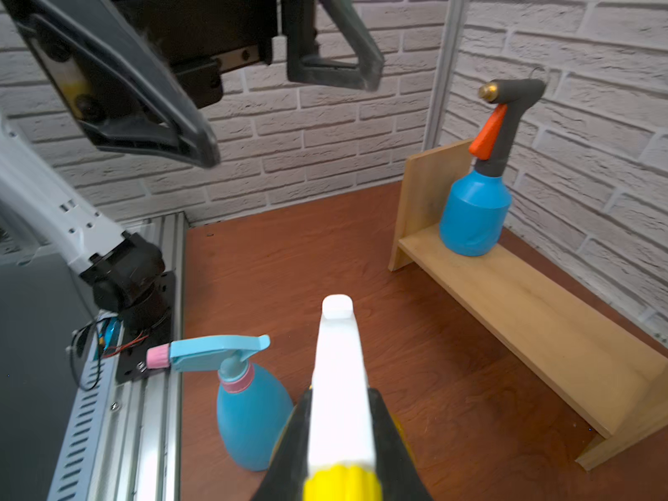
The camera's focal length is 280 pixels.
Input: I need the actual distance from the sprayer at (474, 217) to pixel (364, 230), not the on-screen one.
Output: Approximately 27.6 centimetres
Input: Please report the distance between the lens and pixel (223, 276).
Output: Approximately 56.4 centimetres
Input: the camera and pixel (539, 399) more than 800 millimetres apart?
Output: No
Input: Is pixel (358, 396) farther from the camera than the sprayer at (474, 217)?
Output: No
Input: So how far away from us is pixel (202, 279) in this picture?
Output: Approximately 56.1 centimetres
